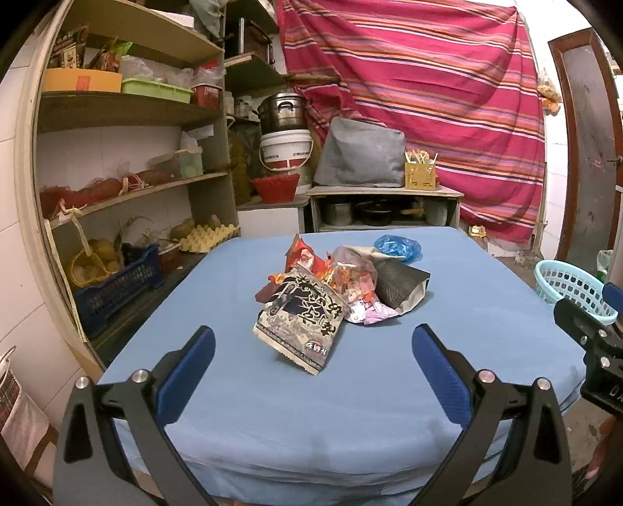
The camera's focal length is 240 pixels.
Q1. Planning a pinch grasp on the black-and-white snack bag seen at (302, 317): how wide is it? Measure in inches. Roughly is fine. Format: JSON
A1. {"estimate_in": 4}

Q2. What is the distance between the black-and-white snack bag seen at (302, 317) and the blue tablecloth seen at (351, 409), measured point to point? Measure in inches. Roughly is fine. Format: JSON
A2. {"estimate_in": 5}

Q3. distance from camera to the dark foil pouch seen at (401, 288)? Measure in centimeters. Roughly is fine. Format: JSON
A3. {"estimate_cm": 33}

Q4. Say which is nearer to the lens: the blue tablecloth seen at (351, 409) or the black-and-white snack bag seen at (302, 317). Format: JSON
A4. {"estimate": "blue tablecloth"}

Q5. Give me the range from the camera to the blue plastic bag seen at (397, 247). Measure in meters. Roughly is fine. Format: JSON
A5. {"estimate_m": 0.48}

